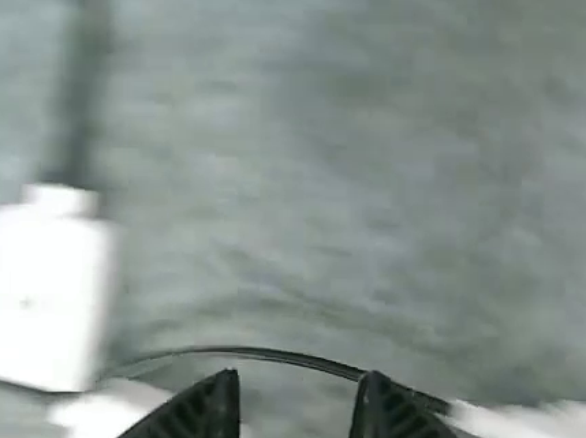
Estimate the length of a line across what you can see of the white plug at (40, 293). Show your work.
Physical size ≈ 5.7 cm
Opposite edges: (25, 385), (59, 185)
Apparent size = √((59 − 25)² + (385 − 185)²) = 203 px
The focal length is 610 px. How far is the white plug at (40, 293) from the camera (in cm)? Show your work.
Distance from the camera = focal length × physical size / apparent size = 610 × 5.7 / 203 = 17.1 cm
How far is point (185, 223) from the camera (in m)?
0.19
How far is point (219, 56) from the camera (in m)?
0.17
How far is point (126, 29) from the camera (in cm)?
17.3
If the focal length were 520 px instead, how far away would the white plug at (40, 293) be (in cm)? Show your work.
Distance from the camera = focal length × physical size / apparent size = 520 × 5.7 / 203 = 14.6 cm
